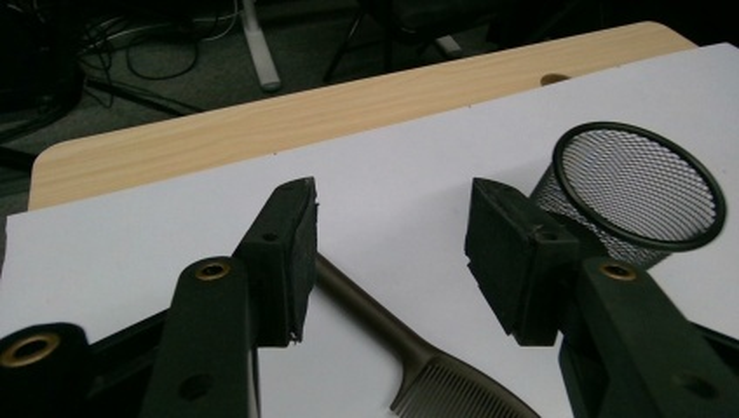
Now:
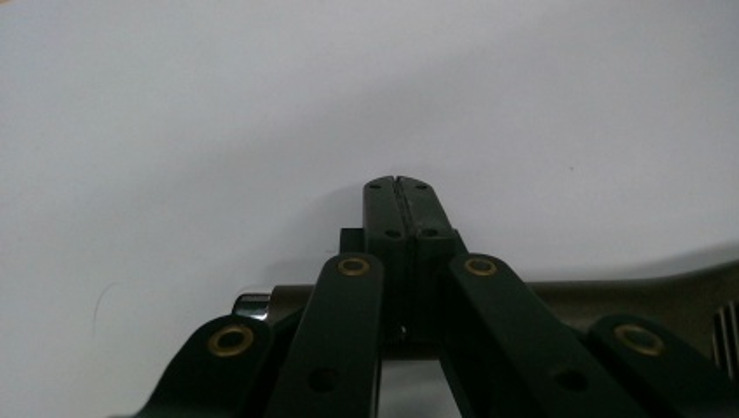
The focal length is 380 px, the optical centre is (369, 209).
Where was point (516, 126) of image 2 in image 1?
[375, 262]
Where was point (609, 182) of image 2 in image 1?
[412, 288]
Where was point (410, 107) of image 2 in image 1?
[329, 251]
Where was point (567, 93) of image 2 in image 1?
[398, 249]
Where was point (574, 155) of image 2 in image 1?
[398, 276]
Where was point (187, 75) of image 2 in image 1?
[225, 229]
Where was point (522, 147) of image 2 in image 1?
[376, 271]
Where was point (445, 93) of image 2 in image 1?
[345, 246]
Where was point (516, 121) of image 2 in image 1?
[375, 260]
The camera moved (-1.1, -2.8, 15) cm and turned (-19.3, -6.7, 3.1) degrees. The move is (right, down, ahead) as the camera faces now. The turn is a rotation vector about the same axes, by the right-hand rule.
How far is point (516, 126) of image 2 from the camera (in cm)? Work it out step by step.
Same point in image 1: (375, 262)
Lens distortion: small
Corrected for the turn = (375, 262) rotated by (19.3, 6.7, -3.1) degrees = (420, 131)
Parallax in x = 420 − 516 = -96 px
Pixels from centre = 420 − 369 = 51 px
Depth = (focal length × move right − pixels from centre × move ahead) / parallax = (380 × (-1.1) − 51 × 15) / (-96) = (-418 − 765) / (-96) = -1183 / (-96) = 12.3 cm
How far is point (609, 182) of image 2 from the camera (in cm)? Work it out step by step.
Same point in image 1: (412, 288)
Lens distortion: small
Corrected for the turn = (412, 288) rotated by (19.3, 6.7, -3.1) degrees = (458, 155)
Parallax in x = 458 − 609 = -151 px
Pixels from centre = 458 − 369 = 89 px
Depth = (focal length × move right − pixels from centre × move ahead) / parallax = (380 × (-1.1) − 89 × 15) / (-151) = (-418 − 1335) / (-151) = -1753 / (-151) = 11.6 cm
